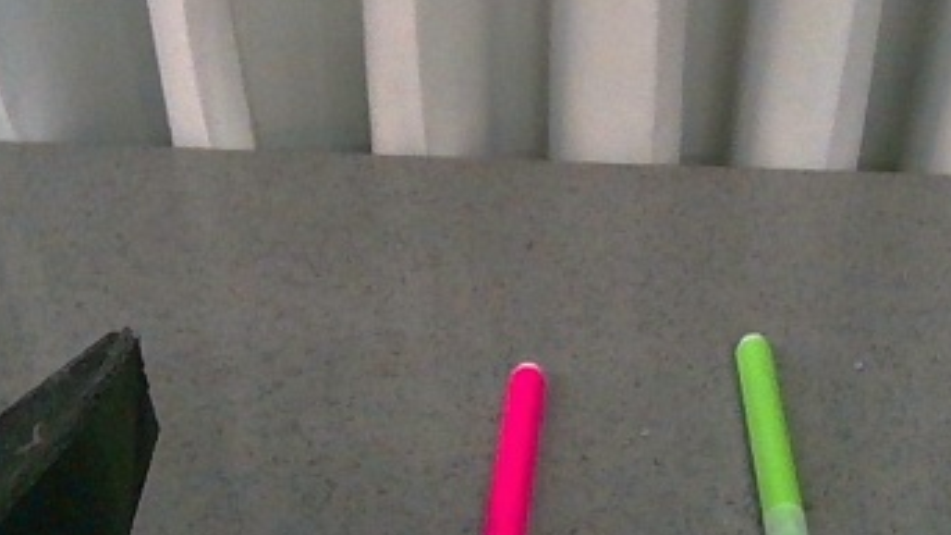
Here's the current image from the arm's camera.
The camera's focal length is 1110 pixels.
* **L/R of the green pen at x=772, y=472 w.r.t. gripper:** Right.
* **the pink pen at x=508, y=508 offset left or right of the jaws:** 4 millimetres left.
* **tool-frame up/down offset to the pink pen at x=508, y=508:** 259 millimetres down.
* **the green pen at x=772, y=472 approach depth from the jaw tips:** 225 millimetres.
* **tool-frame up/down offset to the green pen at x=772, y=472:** 261 millimetres down.
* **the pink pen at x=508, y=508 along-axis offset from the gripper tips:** 206 millimetres.
